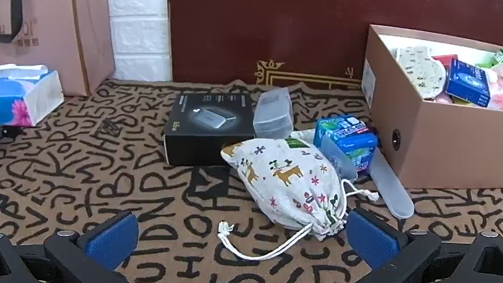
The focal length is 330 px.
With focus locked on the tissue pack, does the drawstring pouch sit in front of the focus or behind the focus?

in front of the focus

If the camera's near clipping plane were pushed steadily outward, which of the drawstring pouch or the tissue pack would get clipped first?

the drawstring pouch

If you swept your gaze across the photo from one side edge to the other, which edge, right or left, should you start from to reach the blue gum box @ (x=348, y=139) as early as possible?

right

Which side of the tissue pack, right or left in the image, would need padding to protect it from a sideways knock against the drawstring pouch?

right

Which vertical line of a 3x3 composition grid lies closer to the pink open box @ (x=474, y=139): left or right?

right

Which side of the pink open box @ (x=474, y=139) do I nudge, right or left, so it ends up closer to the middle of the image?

right

